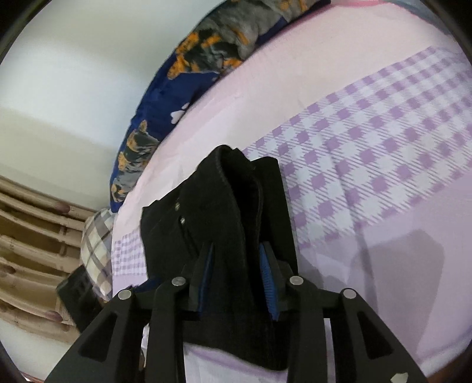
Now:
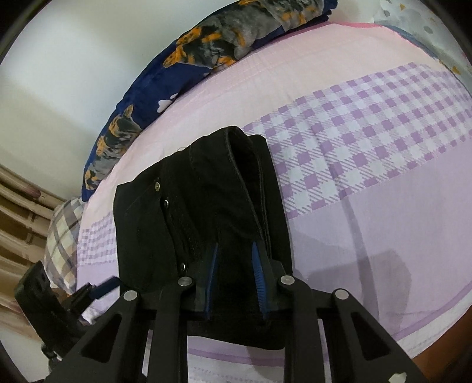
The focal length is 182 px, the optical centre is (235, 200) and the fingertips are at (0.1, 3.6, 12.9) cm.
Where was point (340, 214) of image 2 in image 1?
[354, 249]
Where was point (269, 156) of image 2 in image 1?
[280, 180]
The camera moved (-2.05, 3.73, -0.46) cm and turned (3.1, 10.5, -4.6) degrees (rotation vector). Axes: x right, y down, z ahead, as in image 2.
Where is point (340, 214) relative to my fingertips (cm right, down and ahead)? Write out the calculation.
In image 1: (354, 249)
Lens distortion: too large to triangulate
Estimated depth ≈ 12.7 cm
Right of the camera ≈ 8.4 cm
Down from the camera ≈ 1.2 cm
Offset = (right, down, depth) - fingertips = (8.4, 1.2, 12.7) - (0.1, 3.6, 12.9) = (8.3, -2.4, -0.2) cm
Between the fingers? no
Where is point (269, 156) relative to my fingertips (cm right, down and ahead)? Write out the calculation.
In image 1: (280, 180)
Lens distortion: small
Without the rotation = (280, 180) rotated by (-3.1, -10.5, 4.6) degrees = (247, 193)
Disparity in y = 193 - 156 = 37 px
Pixels from centre = 193 - 200 = -7 px
Depth = (focal length · move down - pixels from centre · move ahead) / disparity = (182 · 3.73 - (-7) · (-0.46)) / 37 = (678.86 - 3.22) / 37 = 675.64 / 37 = 18.3 cm
Right of the camera ≈ 3.6 cm
Down from the camera ≈ -4.5 cm
Offset = (right, down, depth) - fingertips = (3.6, -4.5, 18.3) - (0.1, 3.6, 12.9) = (3.5, -8.1, 5.4) cm
Between the fingers? no
